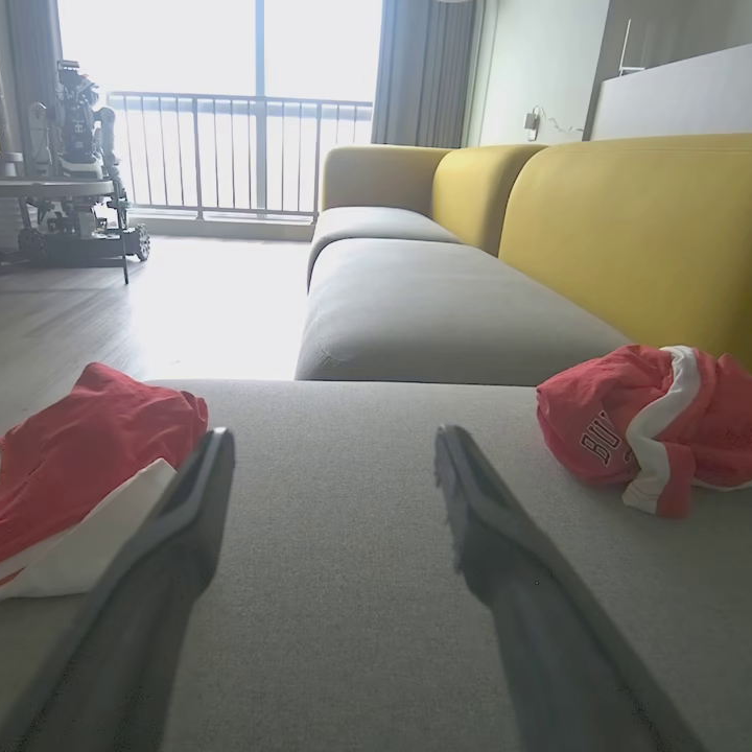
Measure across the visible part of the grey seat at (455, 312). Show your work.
Actual size ≈ 53.7 cm
Opposite edges: (308, 308), (593, 316)
Apparent size = √((593 − 308)² + (316 − 308)²) = 285 px
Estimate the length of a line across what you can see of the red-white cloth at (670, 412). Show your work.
Actual size ≈ 11.2 cm
Opposite edges: (643, 346), (700, 485)
Apparent size = √((700 − 643)² + (485 − 346)²) = 150 px
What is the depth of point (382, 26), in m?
3.35
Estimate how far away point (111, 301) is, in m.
2.18
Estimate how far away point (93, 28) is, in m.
3.48
